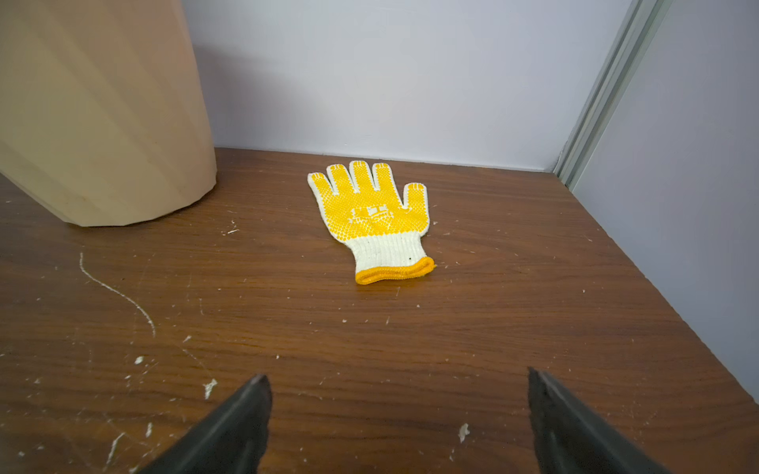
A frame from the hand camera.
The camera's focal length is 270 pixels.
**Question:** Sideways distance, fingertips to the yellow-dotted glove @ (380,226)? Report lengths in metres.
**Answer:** Just about 0.013 m left.

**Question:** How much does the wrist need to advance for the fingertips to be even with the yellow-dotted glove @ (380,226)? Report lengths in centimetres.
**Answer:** The yellow-dotted glove @ (380,226): 20.8 cm.

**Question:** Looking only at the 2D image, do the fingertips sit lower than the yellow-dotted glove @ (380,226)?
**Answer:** Yes.

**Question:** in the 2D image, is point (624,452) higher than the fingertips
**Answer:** No.

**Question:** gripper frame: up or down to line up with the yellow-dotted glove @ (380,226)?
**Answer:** You'd move down.

